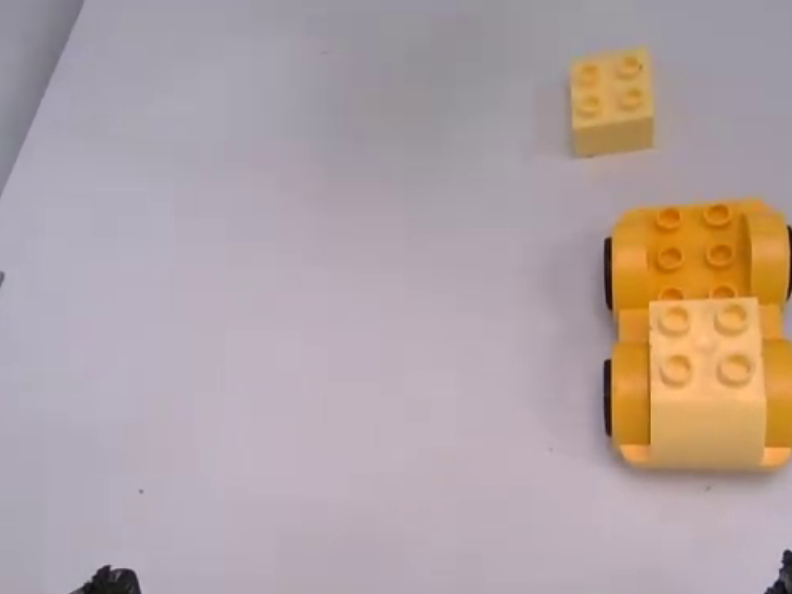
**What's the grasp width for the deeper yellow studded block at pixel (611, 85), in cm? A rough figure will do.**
About 3 cm, judging by the image.

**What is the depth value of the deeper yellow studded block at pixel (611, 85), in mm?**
I'd estimate 250 mm.

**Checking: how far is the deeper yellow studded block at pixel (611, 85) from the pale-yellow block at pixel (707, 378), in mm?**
Around 136 mm, point to point.

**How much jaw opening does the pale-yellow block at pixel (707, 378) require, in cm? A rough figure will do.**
Around 3 cm, I'd say.

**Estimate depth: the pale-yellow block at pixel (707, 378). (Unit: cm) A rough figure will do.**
18 cm or so.

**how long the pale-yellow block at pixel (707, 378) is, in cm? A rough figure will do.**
I'd put the pale-yellow block at pixel (707, 378) at 5 cm.

